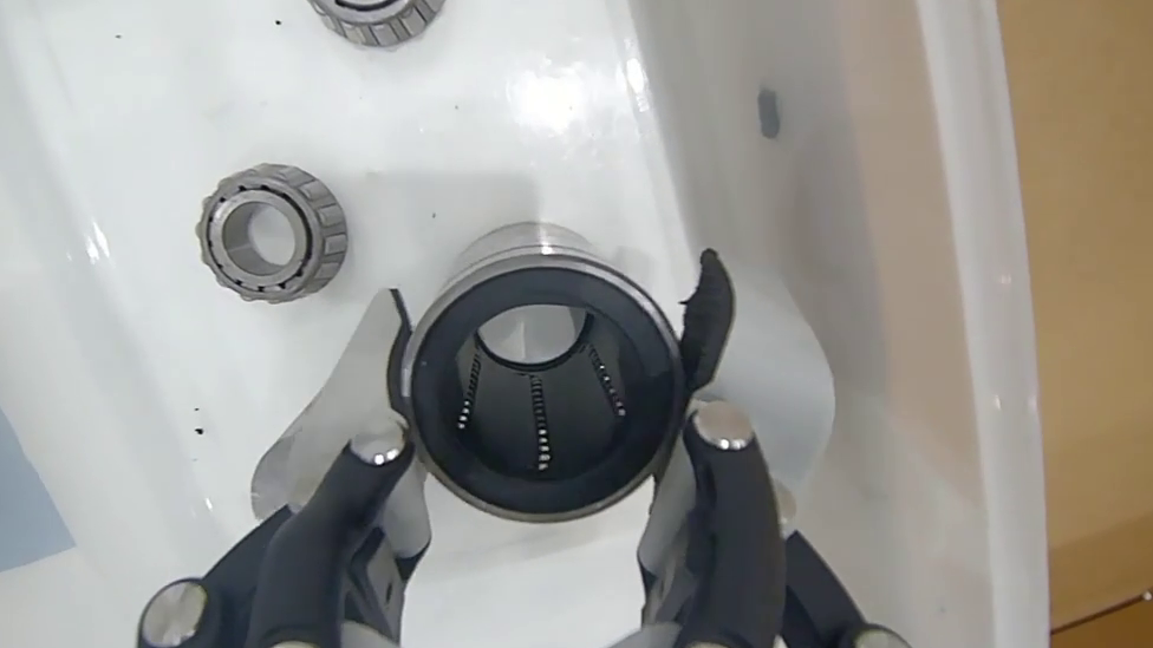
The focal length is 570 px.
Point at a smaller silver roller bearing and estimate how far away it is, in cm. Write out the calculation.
Location: (298, 244)
Edge pixels: (197, 233), (346, 233)
Apparent span = 346 − 197 = 149 px
True span ≈ 3.7 cm
Distance from the camera = focal length × true span ÷ apparent span = 570 × 3.7 ÷ 149 = 14.2 cm
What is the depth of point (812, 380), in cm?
9.0
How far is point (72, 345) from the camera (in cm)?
16.7
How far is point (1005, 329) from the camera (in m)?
0.07
